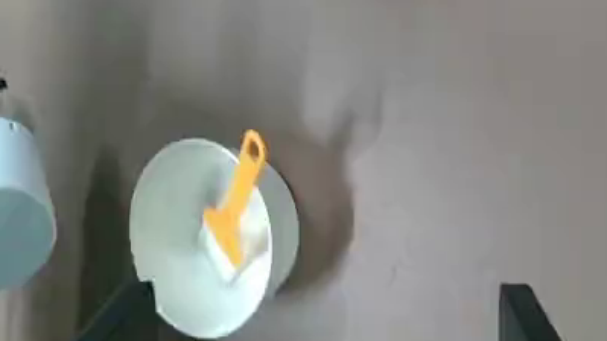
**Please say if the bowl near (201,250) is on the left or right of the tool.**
Left

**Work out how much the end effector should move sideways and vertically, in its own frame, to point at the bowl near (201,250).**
Left: 10.5 centimetres and down: 9.0 centimetres

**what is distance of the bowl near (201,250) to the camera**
About 40.7 centimetres

